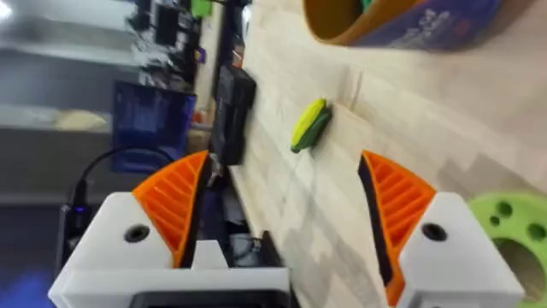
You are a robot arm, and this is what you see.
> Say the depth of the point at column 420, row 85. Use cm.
Around 29 cm
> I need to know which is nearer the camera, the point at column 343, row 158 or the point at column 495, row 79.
The point at column 495, row 79
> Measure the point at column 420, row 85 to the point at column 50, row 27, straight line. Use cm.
Around 389 cm
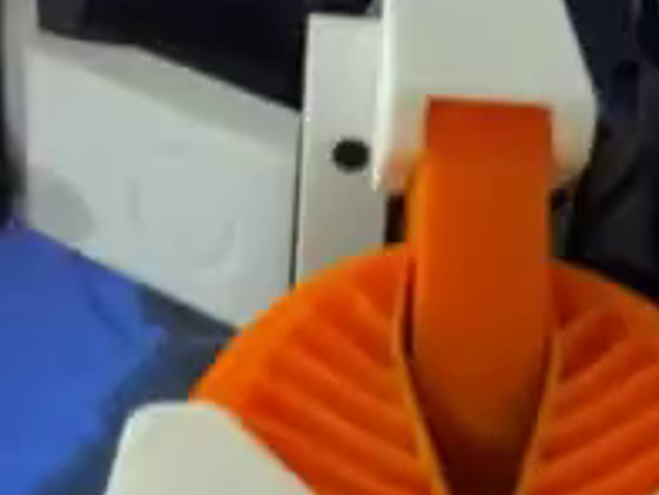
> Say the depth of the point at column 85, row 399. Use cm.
Around 214 cm
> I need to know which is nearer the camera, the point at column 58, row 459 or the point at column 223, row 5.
The point at column 223, row 5
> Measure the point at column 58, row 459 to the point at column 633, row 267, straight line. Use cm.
Around 184 cm
